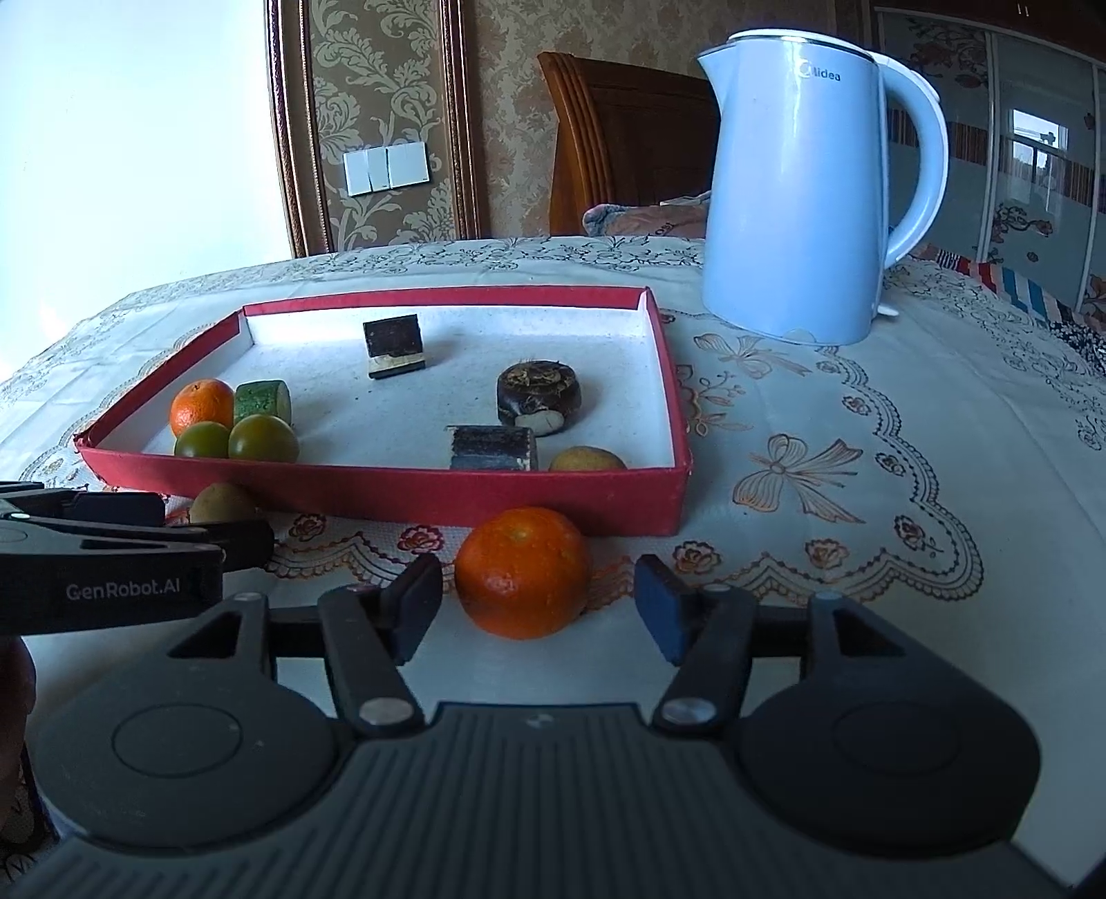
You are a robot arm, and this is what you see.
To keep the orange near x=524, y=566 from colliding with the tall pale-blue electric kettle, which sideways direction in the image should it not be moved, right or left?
right
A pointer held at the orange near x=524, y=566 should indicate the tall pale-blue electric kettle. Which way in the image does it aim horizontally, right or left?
right
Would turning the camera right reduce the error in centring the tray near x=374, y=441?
no
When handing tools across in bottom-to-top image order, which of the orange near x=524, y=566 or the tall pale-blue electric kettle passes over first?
the orange
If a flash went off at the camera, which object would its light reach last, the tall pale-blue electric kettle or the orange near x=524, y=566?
the tall pale-blue electric kettle
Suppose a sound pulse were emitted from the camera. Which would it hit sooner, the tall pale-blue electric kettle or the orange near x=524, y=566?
the orange
